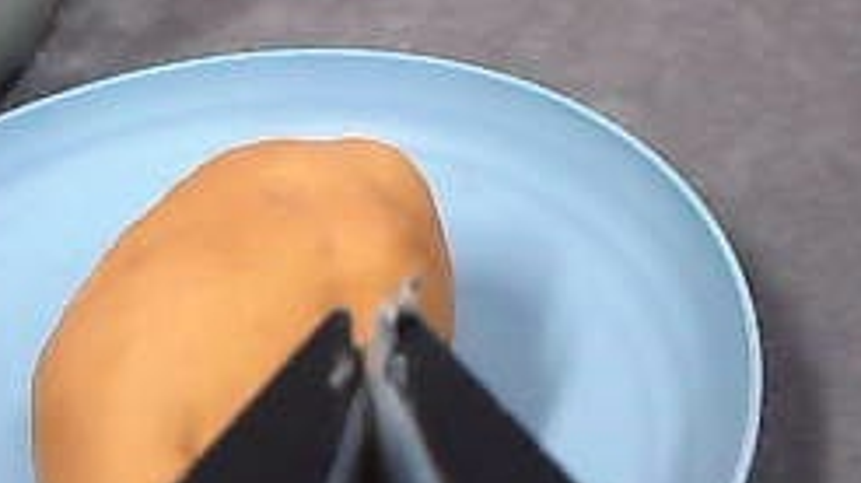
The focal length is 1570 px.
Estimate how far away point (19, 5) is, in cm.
38.7
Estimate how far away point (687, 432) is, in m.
0.274
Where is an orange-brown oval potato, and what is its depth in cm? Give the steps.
Position in the image: (292, 229)
Endpoints: (32, 428), (426, 188)
Apparent size = sqrt((426 - 32)^2 + (428 - 188)^2) = 461 px
True size: about 7.6 cm
Distance = focal length * true size / apparent size = 1570 * 7.6 / 461 = 25.9 cm
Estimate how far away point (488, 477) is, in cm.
9.9
